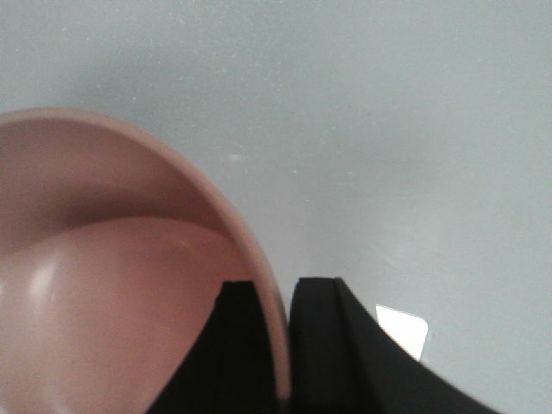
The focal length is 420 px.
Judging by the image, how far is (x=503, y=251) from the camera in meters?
0.204

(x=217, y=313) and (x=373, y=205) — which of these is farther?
(x=373, y=205)

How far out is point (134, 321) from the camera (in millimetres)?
148

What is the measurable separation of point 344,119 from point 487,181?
2.91 inches

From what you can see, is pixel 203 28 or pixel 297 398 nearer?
pixel 297 398

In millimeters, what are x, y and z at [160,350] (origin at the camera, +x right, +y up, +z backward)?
(-39, -53, -147)

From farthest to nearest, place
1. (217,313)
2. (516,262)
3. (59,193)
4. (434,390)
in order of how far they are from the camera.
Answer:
(516,262)
(59,193)
(217,313)
(434,390)

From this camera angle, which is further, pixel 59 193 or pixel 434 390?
pixel 59 193

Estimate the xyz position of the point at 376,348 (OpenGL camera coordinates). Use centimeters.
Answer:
(2.0, -2.9, -8.3)

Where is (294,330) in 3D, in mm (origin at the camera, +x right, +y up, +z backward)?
(5, -29, -93)

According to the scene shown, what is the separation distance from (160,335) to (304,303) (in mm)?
68

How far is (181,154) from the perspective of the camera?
8.46 inches

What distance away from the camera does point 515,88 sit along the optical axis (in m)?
0.201

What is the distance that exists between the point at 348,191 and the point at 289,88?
0.060m

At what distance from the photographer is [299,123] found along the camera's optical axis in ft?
0.697

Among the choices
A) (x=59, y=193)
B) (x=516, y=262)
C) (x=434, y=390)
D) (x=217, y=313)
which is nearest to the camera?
(x=434, y=390)

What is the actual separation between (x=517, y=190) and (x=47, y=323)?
0.206 metres

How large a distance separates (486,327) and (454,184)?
0.231ft

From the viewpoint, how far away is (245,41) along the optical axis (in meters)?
0.214

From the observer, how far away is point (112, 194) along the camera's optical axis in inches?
5.45

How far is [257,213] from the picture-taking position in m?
0.216

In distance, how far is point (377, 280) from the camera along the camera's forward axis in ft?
0.691

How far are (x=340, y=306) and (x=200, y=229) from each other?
0.208 feet
